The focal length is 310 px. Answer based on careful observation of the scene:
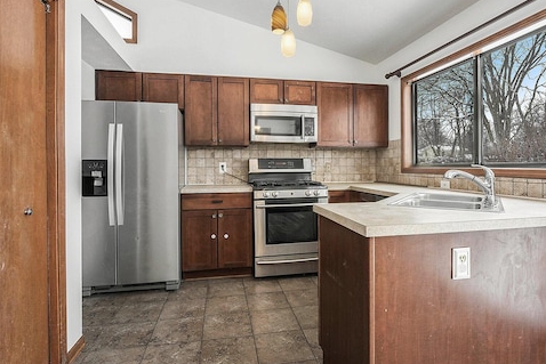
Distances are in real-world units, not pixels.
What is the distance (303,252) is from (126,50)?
9.78 feet

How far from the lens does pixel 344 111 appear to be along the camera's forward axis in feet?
12.6

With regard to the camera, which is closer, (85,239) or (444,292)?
(444,292)

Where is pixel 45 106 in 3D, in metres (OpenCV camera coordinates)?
(-1.26, -0.42, 1.73)

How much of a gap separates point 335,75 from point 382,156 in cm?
128

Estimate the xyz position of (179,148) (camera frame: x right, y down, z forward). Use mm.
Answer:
(-973, -358, 3256)

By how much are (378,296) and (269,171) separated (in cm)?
270

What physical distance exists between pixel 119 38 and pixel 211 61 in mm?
1049

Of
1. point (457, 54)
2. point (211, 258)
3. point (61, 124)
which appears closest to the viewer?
point (61, 124)

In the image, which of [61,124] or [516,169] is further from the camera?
[516,169]

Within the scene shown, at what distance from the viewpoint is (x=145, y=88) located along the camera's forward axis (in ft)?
11.2

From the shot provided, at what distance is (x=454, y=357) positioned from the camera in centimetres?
125

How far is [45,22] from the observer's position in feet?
5.65

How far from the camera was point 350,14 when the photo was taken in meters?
3.00

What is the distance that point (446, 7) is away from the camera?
2.53 m

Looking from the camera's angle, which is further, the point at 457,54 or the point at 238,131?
the point at 238,131

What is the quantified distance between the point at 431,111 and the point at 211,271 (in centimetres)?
295

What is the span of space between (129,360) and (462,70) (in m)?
3.50

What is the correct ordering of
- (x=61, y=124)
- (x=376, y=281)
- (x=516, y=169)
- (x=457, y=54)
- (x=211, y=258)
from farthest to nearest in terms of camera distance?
1. (x=211, y=258)
2. (x=457, y=54)
3. (x=516, y=169)
4. (x=61, y=124)
5. (x=376, y=281)

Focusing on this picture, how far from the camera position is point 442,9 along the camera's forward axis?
2.57 m

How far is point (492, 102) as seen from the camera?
2.45 metres

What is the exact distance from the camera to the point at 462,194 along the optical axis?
2.18 m

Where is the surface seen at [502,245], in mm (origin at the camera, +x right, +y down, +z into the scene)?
(980, 271, 1275)
